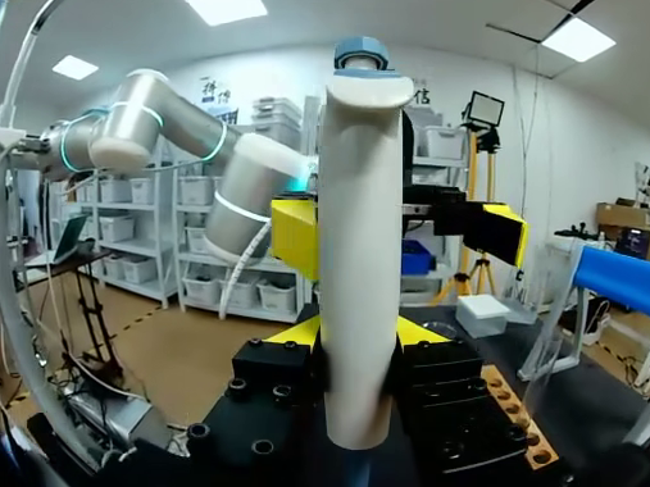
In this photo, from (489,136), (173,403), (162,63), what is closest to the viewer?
(173,403)

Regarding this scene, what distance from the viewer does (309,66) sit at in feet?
7.302

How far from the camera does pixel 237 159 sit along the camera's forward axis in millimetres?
325

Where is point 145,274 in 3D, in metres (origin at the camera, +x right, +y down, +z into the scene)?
(-1.958, 0.379, 2.457)

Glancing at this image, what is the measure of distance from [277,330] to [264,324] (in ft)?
0.462

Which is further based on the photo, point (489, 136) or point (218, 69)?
point (218, 69)

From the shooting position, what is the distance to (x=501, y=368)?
41.6cm

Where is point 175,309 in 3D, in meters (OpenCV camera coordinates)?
(-1.442, 0.648, 2.250)

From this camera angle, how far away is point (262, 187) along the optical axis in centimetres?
32.6

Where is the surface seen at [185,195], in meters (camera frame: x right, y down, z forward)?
(-1.201, -0.378, 2.064)

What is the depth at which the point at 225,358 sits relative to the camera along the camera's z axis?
164.2 cm

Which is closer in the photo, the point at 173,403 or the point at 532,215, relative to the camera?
the point at 173,403

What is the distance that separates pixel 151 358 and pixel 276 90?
99.48 inches

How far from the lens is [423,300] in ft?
6.917

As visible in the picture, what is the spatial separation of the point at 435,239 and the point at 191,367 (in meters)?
2.231

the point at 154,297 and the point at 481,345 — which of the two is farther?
the point at 154,297

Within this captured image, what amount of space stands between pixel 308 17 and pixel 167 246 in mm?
2526

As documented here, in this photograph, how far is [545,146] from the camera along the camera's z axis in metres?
1.996

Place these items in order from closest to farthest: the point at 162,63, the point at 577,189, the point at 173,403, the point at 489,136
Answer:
the point at 173,403 → the point at 489,136 → the point at 577,189 → the point at 162,63

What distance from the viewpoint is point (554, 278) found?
213.9 centimetres

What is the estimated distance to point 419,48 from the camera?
2033 mm

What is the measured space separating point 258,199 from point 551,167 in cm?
306.2

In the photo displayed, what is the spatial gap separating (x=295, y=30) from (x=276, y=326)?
266.7cm
